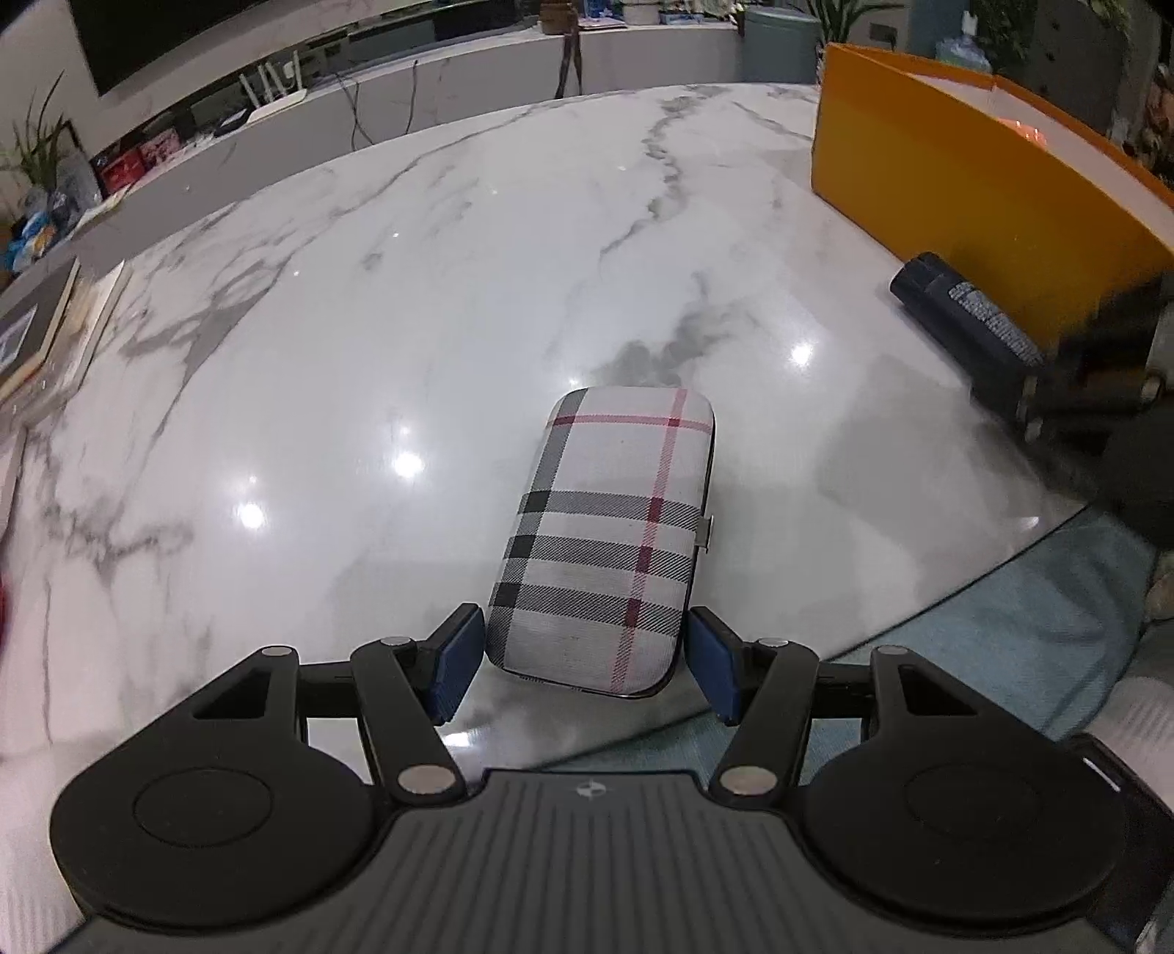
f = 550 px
(1) The black cylinder stays where it is. Does the plaid case at pixel (606,544) need to be moved left or right to reach it?
Solution: Right.
(2) If you use the plaid case at pixel (606,544) as a reference, is the orange box at pixel (954,169) on the left or the right in the photo?
Solution: Right.
(3) Does the plaid case at pixel (606,544) need to move down or up in the image so that it reaches the orange box at pixel (954,169)?
Solution: Up.
(4) Looking at this image, is the plaid case at pixel (606,544) narrow enough for a gripper whose fingers open to 9 centimeters?
Solution: Yes.
